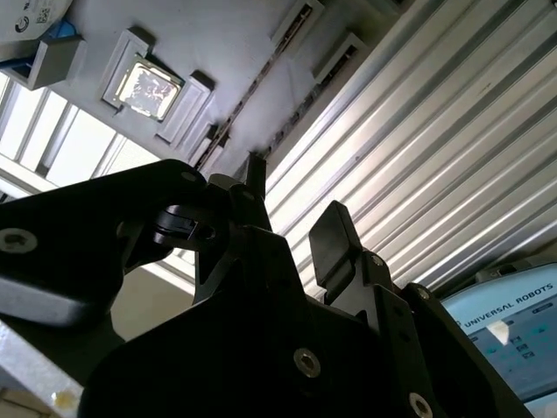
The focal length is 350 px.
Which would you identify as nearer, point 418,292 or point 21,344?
point 21,344

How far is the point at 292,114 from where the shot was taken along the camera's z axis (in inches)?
9.97

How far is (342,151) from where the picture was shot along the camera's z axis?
0.904 feet

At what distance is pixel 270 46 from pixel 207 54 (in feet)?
0.142

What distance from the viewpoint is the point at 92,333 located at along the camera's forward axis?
65mm

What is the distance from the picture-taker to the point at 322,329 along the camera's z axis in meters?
0.081

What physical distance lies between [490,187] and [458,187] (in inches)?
1.07

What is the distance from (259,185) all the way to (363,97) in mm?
156

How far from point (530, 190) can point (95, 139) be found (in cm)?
36.2

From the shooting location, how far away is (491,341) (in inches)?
13.53

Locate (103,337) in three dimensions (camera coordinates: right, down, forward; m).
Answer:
(-0.033, 0.024, 0.065)

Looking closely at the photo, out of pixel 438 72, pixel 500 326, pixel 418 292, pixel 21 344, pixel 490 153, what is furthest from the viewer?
pixel 500 326

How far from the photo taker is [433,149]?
0.897 feet

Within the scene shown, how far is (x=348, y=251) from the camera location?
0.409ft

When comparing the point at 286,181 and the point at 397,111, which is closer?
the point at 397,111

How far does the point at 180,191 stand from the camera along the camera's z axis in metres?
0.102

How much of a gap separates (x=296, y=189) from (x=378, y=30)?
13.2 centimetres

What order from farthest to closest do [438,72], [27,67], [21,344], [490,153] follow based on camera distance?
[490,153] > [438,72] > [27,67] > [21,344]

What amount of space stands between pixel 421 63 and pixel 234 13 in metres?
0.132

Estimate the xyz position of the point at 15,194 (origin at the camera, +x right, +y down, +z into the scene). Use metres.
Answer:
(-0.233, -0.012, 0.303)

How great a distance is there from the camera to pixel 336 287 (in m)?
0.124

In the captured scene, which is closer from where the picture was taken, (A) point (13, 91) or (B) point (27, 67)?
(B) point (27, 67)

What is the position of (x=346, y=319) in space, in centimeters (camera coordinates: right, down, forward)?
(1.7, 2.8, 8.8)
